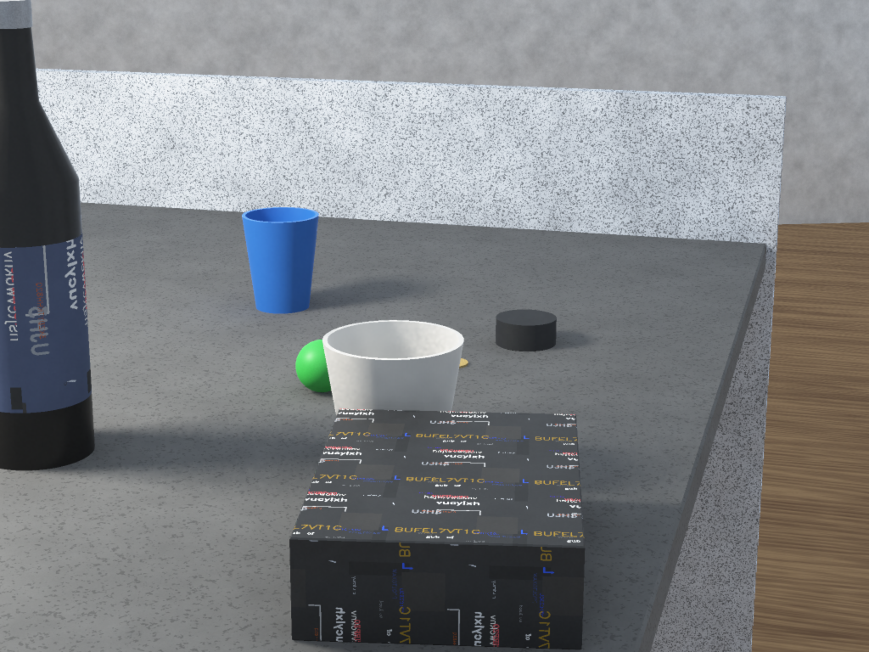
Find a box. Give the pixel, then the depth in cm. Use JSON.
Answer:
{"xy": [442, 531], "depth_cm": 79.9}

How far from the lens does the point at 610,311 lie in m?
1.421

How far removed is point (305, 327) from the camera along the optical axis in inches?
53.92

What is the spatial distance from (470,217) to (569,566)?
101.4cm

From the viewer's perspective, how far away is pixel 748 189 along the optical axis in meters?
1.679

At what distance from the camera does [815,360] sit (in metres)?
3.437

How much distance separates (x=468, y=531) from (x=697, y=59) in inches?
157.37

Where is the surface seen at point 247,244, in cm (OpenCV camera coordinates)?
(-16.7, -7.3, 140.7)

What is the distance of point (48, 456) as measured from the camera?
3.403ft

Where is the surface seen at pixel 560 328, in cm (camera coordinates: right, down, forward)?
(10.9, 0.2, 136.9)

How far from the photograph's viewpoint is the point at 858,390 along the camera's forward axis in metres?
3.232

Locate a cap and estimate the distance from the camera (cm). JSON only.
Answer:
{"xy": [525, 330], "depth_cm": 129.6}

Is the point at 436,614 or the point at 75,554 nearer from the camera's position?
the point at 436,614

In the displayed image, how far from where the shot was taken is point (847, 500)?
2.662 m

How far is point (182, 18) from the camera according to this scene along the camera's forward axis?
4426 millimetres

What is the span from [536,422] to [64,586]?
0.294 m

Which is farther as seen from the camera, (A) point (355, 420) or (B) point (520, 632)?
(A) point (355, 420)

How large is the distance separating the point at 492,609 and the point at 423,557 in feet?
0.144

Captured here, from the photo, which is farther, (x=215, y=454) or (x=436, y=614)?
(x=215, y=454)
